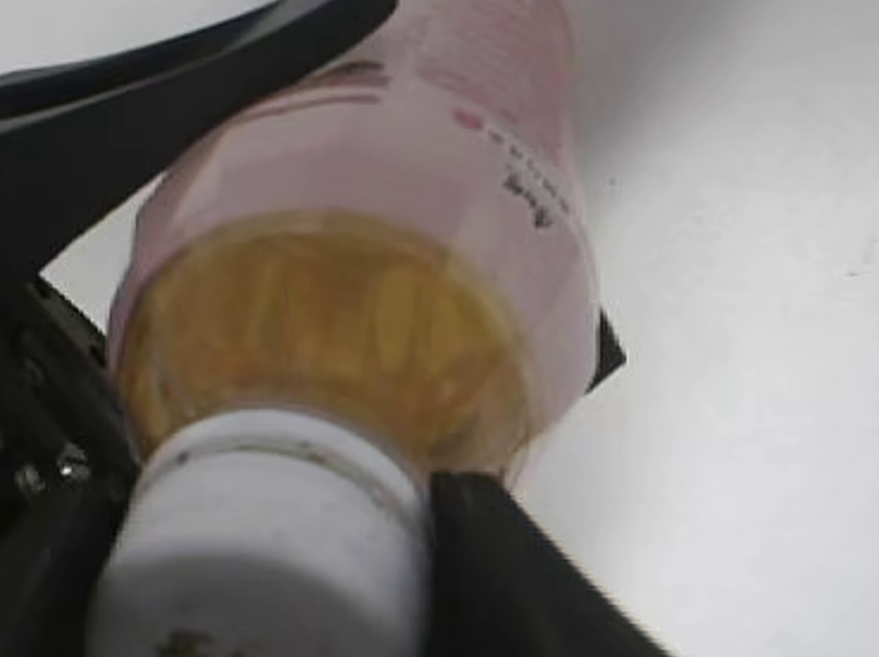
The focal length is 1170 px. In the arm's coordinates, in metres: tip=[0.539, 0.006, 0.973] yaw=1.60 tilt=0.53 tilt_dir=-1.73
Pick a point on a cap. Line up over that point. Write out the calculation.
Cap: pixel (267, 608)
Spot straight below the gripper: (663, 186)
Offset right in the picture: about 0.014 m (measured parallel to the ground, though from here the point appears left of the landing spot)
Offset up in the picture: about 0.014 m (measured parallel to the ground, though from here the point appears below the landing spot)
Picture right, in the arm's axes = (cos(yaw), sin(yaw)) = (cos(1.60), sin(1.60)) = (-0.029, 1.000)
Picture up, in the arm's axes = (-sin(yaw), cos(yaw)) = (-1.000, -0.029)
Move = offset right * picture right + offset up * picture up = 0.014 * (-0.029, 1.000) + 0.014 * (-1.000, -0.029) = (-0.014, 0.014) m
Goal = tip + move = (0.539, 0.006) + (-0.014, 0.014) = (0.525, 0.020) m
Length of the move = sqrt((-0.014)^2 + 0.014^2) = 0.01980 m
Lined up already (within 0.02 m)? 0.01980 < 0.02, so yes
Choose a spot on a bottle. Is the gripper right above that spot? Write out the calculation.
Bottle: pixel (363, 296)
Spot straight below the gripper: (663, 186)
Offset right in the picture: about 0.007 m (measured parallel to the ground, though from here the point appears left of the landing spot)
Offset up in the picture: about 0.028 m (measured parallel to the ground, though from here the point appears below the landing spot)
Picture right, in the arm's axes = (cos(yaw), sin(yaw)) = (cos(1.60), sin(1.60)) = (-0.029, 1.000)
Picture up, in the arm's axes = (-sin(yaw), cos(yaw)) = (-1.000, -0.029)
Move = offset right * picture right + offset up * picture up = 0.007 * (-0.029, 1.000) + 0.028 * (-1.000, -0.029) = (-0.028, 0.006) m
Goal = tip + move = (0.539, 0.006) + (-0.028, 0.006) = (0.511, 0.012) m
Length of the move = sqrt((-0.028)^2 + 0.006^2) = 0.029 m
Lined up (within 0.02 m)? 0.029 >= 0.02, so no
